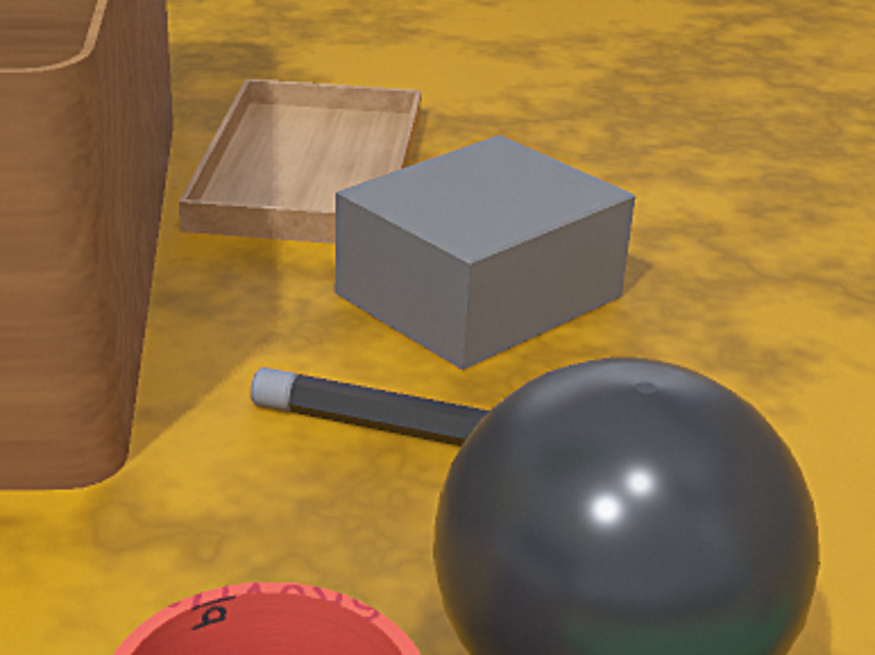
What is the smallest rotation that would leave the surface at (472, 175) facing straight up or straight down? Approx. 0 degrees
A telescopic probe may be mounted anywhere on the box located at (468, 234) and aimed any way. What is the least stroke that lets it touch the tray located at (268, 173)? Approx. 0.012m
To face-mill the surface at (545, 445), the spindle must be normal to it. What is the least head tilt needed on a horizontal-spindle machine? Approx. 53 degrees
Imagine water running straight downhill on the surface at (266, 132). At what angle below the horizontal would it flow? Approx. 0 degrees
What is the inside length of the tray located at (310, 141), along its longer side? Approx. 0.096m
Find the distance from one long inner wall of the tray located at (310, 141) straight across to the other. Approx. 0.058m
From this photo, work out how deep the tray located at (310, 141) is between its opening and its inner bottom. Approx. 0.008m
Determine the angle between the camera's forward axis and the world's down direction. Approx. 60 degrees
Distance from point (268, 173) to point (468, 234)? Approx. 0.118m
